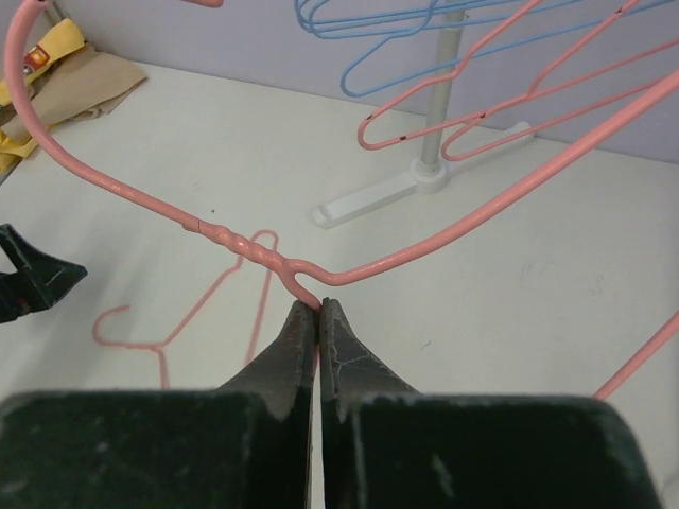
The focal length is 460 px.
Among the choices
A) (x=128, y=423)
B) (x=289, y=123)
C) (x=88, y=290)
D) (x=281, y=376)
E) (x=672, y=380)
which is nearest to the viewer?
(x=128, y=423)

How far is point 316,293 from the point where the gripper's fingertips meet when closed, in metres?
0.473

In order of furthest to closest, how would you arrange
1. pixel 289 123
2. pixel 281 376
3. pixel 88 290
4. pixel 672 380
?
1. pixel 289 123
2. pixel 88 290
3. pixel 672 380
4. pixel 281 376

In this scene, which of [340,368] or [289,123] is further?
[289,123]

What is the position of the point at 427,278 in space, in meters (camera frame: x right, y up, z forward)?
(0.117, -0.032, 0.623)

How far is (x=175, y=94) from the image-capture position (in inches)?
32.75

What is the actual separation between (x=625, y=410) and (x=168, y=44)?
2.950 ft

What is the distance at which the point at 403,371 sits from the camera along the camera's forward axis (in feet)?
1.839

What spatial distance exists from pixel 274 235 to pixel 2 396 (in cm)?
40.7

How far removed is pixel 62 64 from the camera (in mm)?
801

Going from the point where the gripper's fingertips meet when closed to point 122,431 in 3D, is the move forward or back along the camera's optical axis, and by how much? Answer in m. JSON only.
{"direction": "back", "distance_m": 0.117}

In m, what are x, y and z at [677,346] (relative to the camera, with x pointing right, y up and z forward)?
(0.408, -0.111, 0.564)

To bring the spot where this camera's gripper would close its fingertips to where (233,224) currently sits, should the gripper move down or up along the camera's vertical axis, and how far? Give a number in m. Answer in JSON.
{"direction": "up", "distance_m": 0.062}

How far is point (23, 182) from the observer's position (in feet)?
2.440

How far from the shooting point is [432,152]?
640 millimetres

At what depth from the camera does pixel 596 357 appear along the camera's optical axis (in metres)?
0.560

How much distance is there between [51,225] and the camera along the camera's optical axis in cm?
69.8

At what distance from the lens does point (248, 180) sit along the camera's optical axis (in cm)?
72.4

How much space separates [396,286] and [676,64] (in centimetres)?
45.0

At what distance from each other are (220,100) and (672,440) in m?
0.816

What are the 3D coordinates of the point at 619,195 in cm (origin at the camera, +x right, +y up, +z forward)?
(40.6, 8.6, 67.9)

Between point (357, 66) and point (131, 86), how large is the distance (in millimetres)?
428

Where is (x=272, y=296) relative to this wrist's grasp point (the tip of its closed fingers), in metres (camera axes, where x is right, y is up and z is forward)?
(-0.085, -0.040, 0.471)

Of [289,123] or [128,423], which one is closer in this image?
[128,423]

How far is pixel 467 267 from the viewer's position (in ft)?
2.062

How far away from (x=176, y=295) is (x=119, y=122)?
0.381m

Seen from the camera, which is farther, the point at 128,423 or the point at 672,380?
the point at 672,380
